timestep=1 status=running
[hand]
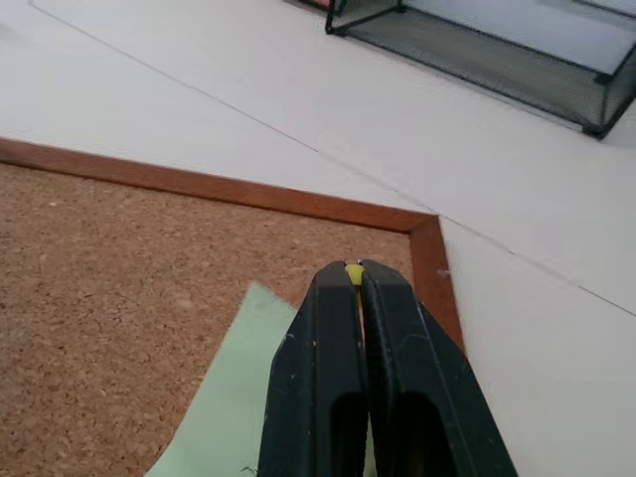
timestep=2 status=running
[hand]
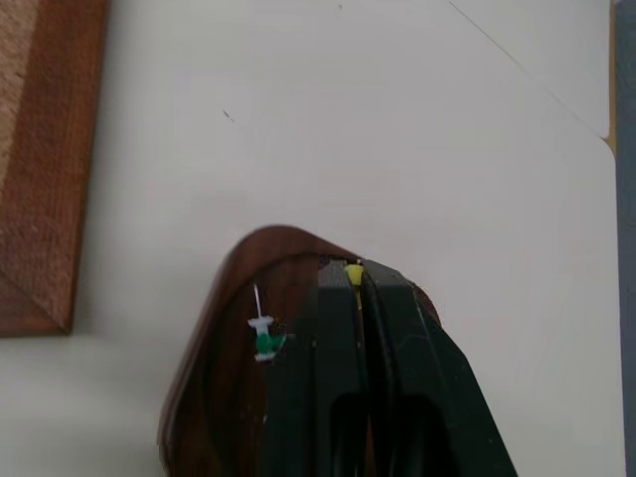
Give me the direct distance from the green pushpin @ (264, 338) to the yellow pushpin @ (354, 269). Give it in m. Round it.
About 0.04m.

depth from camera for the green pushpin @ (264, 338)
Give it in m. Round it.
About 0.11m.

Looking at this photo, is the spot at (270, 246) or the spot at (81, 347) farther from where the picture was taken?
The spot at (270, 246).

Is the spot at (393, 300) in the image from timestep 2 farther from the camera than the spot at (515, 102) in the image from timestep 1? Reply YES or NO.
NO.

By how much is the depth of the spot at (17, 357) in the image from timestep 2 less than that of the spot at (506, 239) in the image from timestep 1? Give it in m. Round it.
0.12m.

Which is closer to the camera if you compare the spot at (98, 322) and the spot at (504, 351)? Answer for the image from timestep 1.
The spot at (98, 322).

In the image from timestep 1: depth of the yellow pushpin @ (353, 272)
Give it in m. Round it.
About 0.09m.

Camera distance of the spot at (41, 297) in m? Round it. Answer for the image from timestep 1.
About 0.14m.

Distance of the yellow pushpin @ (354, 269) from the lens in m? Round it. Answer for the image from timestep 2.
About 0.09m.

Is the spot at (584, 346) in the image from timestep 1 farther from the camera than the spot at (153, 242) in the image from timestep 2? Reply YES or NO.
YES.

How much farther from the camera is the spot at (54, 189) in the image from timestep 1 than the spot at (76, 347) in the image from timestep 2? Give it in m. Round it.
0.08m.

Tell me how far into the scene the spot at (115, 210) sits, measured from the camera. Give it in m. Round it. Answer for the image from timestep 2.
About 0.12m.

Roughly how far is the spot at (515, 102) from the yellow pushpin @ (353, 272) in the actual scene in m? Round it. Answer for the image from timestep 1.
About 0.37m.

